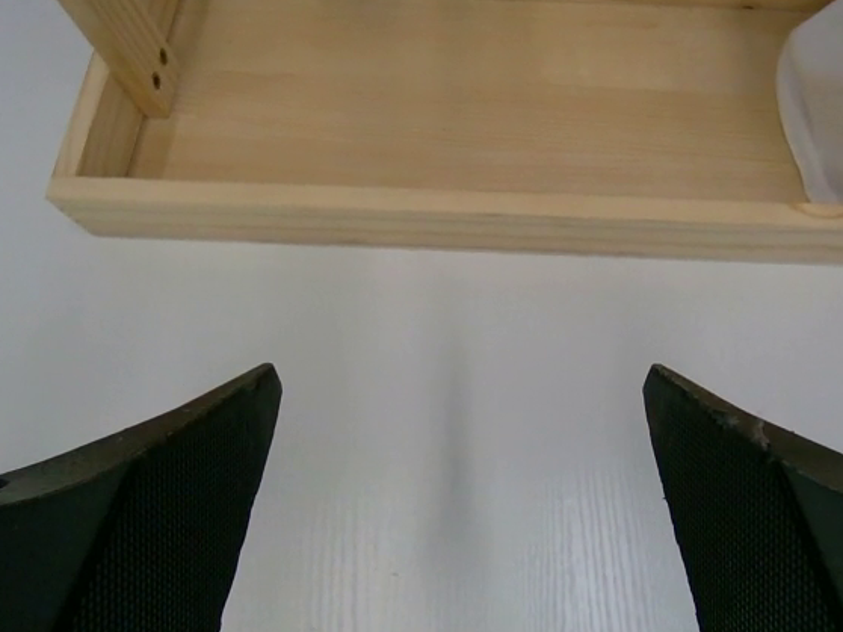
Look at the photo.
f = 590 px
- fingertip-to-wooden tray near (x=355, y=85) distance: 34.6 cm.
